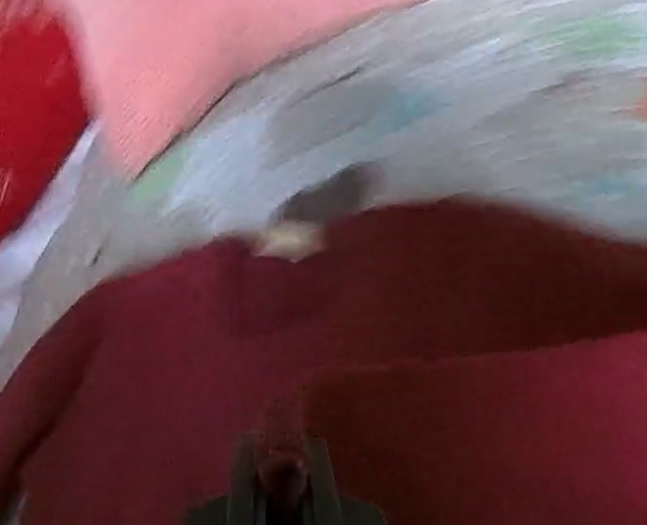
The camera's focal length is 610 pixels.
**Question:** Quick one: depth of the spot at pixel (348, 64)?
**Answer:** around 0.572 m

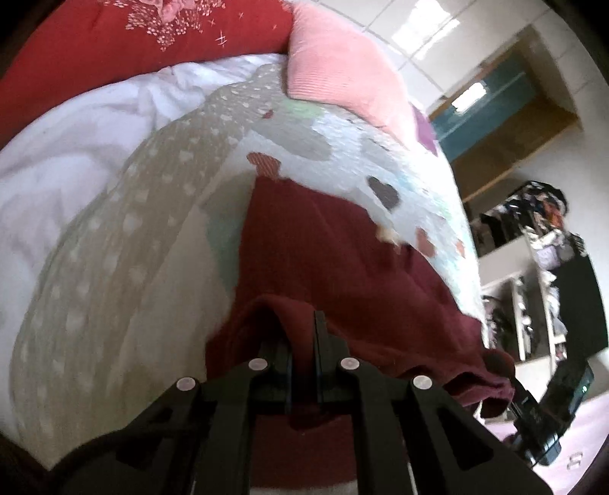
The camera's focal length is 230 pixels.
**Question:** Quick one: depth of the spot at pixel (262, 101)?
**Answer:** around 0.320 m

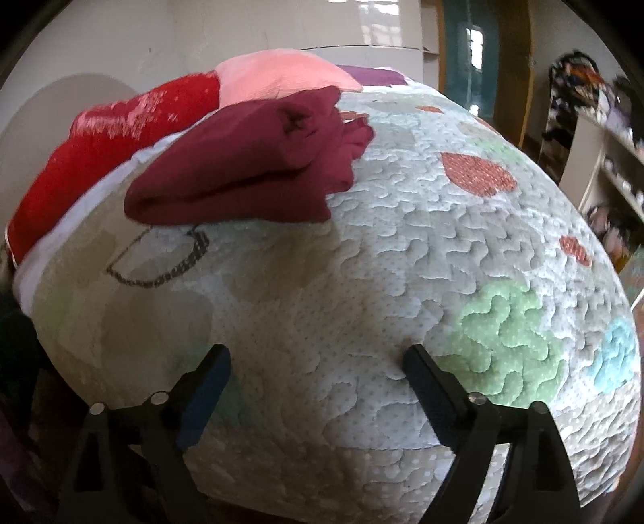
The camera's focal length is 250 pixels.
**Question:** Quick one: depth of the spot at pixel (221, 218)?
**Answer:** around 0.186 m

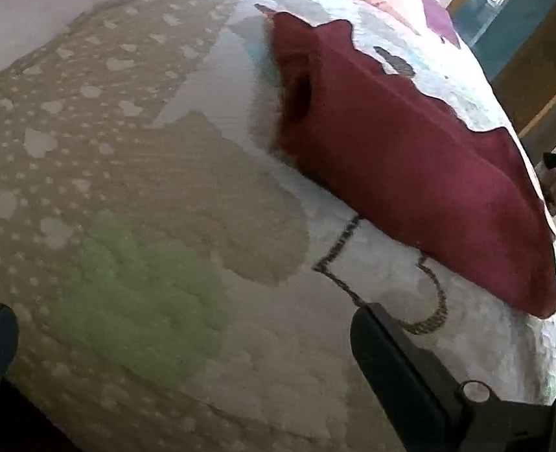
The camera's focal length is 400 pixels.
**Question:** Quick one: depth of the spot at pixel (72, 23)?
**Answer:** around 0.232 m

